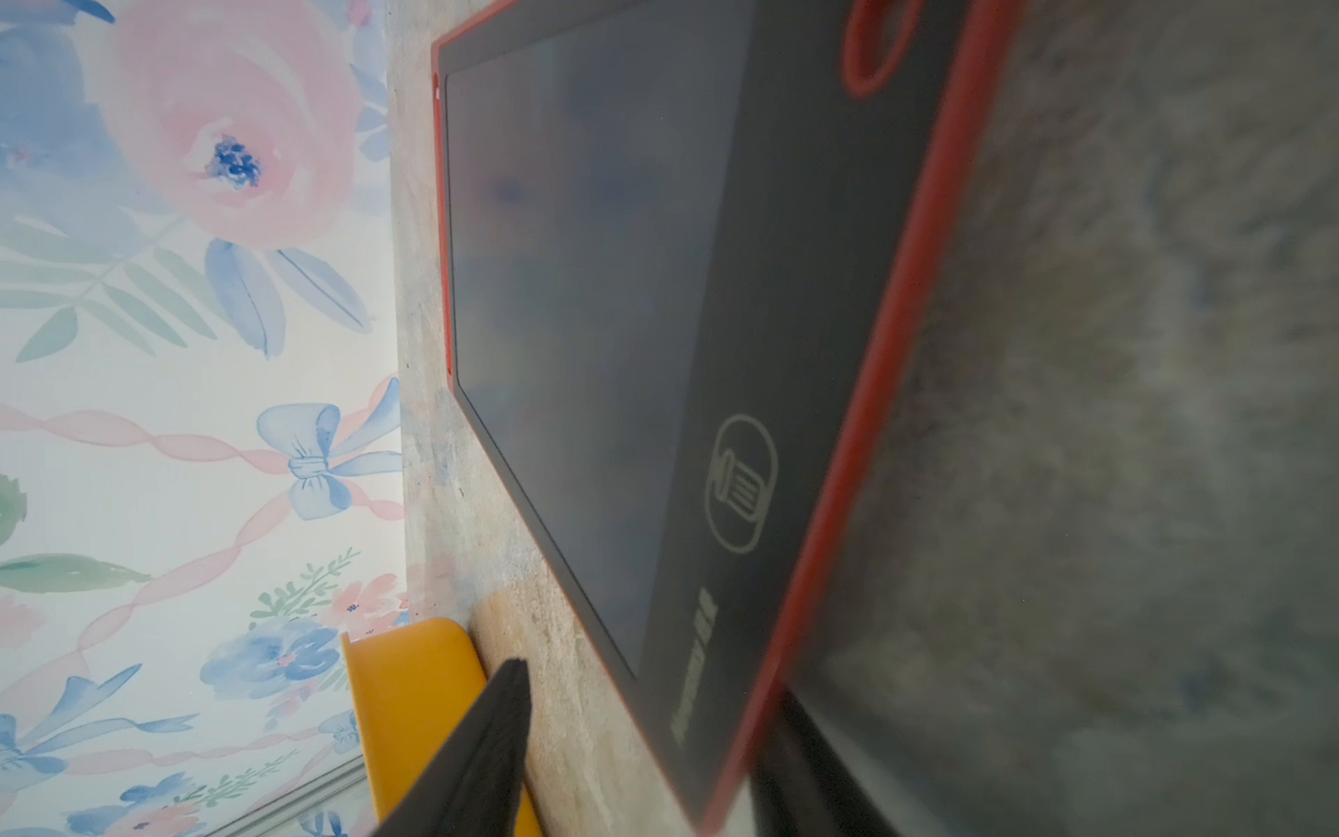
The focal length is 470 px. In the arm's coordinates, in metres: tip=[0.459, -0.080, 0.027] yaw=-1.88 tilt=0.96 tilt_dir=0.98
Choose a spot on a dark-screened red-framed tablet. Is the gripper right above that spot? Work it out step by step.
Dark-screened red-framed tablet: pixel (704, 167)
Going straight down, the gripper lands at: (679, 666)
Gap right in the image ≈ 0.006 m
Gap up in the image ≈ 0.089 m
Image right, in the arm's axes = (cos(yaw), sin(yaw)) = (cos(-1.88), sin(-1.88)) = (-0.304, -0.953)
Image up, in the arm's axes = (-sin(yaw), cos(yaw)) = (0.953, -0.304)
Move = gap right * image right + gap up * image up = 0.006 * (-0.304, -0.953) + 0.089 * (0.953, -0.304) = (0.083, -0.033) m
Target = tip + move = (0.459, -0.080) + (0.083, -0.033) = (0.542, -0.113) m
Distance to move = sqrt(0.083^2 + (-0.033)^2) = 0.089 m
Lined up (within 0.02 m)? 0.089 >= 0.02, so no
